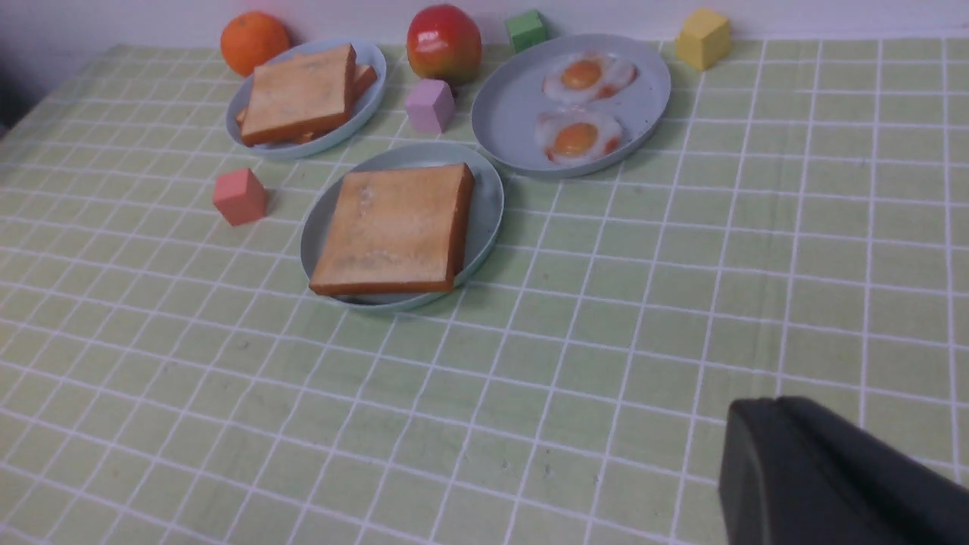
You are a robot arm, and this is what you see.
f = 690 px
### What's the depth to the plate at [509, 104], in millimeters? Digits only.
674

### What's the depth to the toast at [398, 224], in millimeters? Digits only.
556

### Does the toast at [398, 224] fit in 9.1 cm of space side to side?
No

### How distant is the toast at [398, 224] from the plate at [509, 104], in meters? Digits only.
0.197

